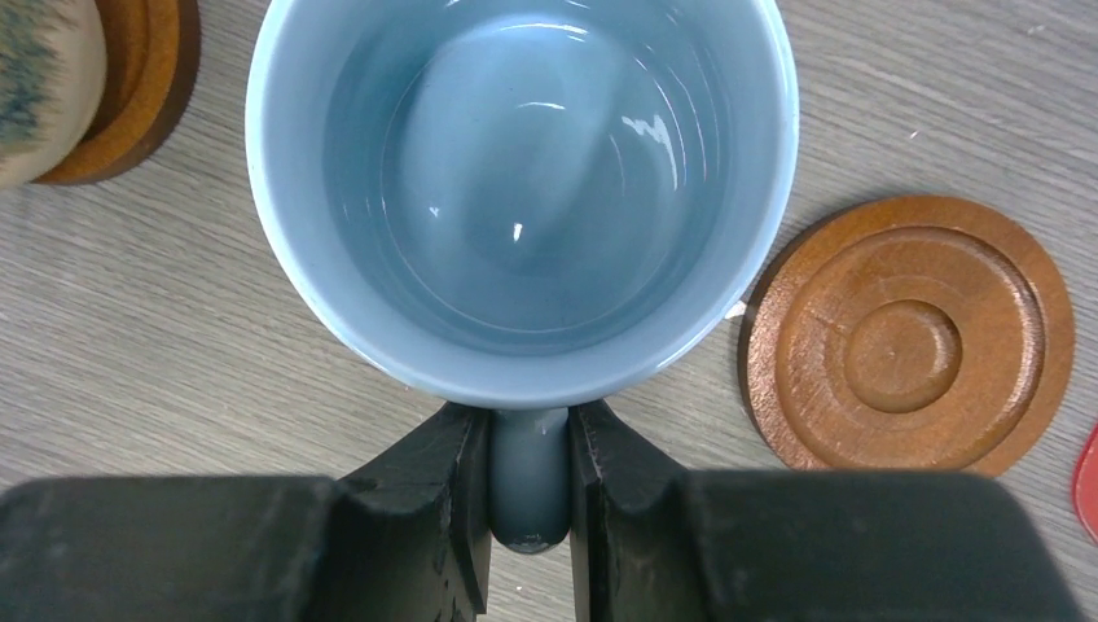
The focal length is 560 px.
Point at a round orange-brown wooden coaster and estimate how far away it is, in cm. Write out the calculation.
Pixel: (909, 340)
Edge pixels: (745, 328), (1074, 339)
Size in pixels = √((1074 − 745)² + (339 − 328)²) = 329 px
Real size ≈ 11.0 cm
Depth = focal length × real size ÷ size in pixels = 560 × 11.0 ÷ 329 = 18.7 cm
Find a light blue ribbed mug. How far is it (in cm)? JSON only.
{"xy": [490, 135], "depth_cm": 13.7}
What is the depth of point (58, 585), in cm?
3.0
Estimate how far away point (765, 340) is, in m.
0.191
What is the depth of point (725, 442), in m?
0.207
